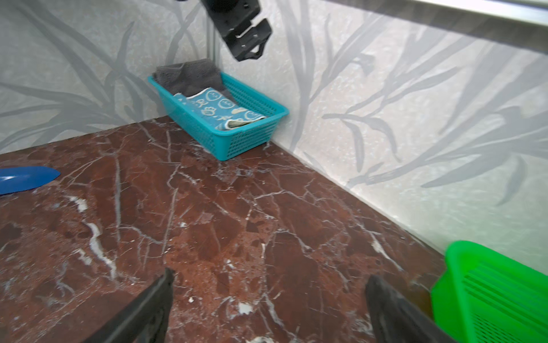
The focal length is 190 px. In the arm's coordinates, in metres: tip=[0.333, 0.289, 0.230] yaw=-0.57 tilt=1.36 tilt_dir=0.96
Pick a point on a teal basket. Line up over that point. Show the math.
Teal basket: at (225, 144)
Spot straight below the gripper: below the image
Error right in the image ≈ -0.068 m
Error up in the image ≈ 0.352 m
Image right, in the arm's axes = (cos(yaw), sin(yaw)) = (cos(-0.57), sin(-0.57)) = (0.842, -0.540)
Image up, in the arm's axes = (-sin(yaw), cos(yaw)) = (0.540, 0.842)
Move = error right * image right + error up * image up = -0.068 * (0.842, -0.540) + 0.352 * (0.540, 0.842) = (0.133, 0.333) m
Target = tip + move = (0.333, 0.289) + (0.133, 0.333) = (0.466, 0.622) m
Distance to move = sqrt(0.133^2 + 0.333^2) = 0.359 m
Lined up before the move (within 0.02 m)? 0.359 >= 0.02, so no
